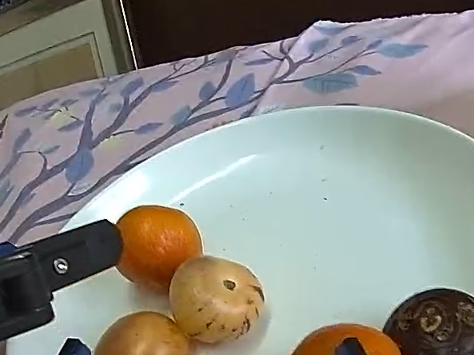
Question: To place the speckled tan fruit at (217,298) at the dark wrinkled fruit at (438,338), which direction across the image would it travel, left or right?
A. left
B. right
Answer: B.

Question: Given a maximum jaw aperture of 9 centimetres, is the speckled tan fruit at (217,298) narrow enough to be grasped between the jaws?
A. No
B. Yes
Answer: B.

